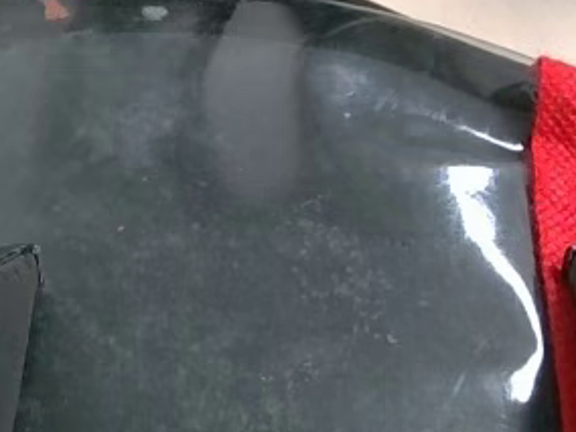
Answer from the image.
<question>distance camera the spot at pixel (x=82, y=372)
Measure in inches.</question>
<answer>4.0 inches</answer>
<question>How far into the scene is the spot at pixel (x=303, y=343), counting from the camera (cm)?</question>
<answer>10.7 centimeters</answer>
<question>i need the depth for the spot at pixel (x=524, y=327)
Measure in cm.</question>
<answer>10.9 centimeters</answer>
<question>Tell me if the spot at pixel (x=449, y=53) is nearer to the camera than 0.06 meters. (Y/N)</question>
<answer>N</answer>
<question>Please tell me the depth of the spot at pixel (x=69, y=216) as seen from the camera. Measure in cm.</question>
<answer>11.7 centimeters</answer>
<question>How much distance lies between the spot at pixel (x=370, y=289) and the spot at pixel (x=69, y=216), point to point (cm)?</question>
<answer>4.5 centimeters</answer>
